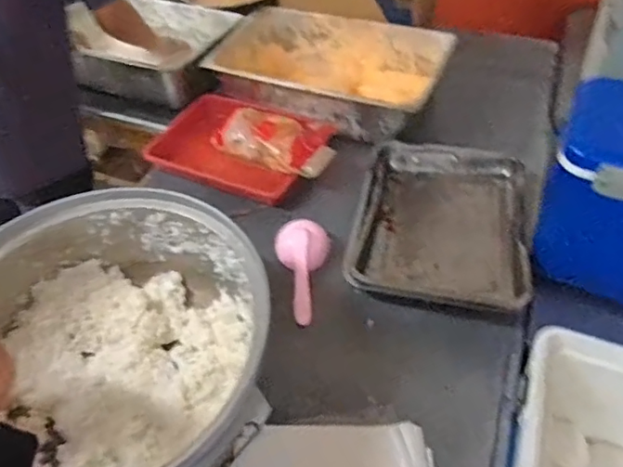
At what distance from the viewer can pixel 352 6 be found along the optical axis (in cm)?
132.4

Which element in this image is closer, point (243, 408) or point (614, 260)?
point (243, 408)

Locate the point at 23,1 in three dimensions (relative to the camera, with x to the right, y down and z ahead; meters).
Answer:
(-0.573, -0.462, 1.021)

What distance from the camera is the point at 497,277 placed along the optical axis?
921mm

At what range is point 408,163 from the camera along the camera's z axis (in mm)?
1182

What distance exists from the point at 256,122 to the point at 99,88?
16.99 inches

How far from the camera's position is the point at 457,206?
1.07m

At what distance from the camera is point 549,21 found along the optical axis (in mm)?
1629

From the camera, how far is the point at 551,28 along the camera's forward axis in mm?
1640

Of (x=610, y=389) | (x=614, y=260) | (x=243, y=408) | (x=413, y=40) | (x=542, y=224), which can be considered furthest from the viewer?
(x=413, y=40)

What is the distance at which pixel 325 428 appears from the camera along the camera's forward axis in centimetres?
82.2

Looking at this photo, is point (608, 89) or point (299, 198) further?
point (299, 198)

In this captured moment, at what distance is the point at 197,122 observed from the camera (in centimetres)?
127.1

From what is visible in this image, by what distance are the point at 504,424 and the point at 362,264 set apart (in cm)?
31.5

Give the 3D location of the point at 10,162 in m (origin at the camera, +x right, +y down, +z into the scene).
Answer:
(-0.650, -0.155, 1.141)

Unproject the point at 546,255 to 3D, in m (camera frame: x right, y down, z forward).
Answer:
(0.389, 0.032, 0.961)

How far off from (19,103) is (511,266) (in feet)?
3.31

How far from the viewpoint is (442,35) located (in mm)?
1284

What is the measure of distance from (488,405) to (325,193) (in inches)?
20.15

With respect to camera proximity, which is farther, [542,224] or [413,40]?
[413,40]

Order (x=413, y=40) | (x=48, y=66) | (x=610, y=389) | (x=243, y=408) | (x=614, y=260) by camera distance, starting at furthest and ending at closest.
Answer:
1. (x=413, y=40)
2. (x=48, y=66)
3. (x=614, y=260)
4. (x=610, y=389)
5. (x=243, y=408)

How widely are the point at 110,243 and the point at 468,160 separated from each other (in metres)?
0.71

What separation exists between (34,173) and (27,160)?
0.04 m
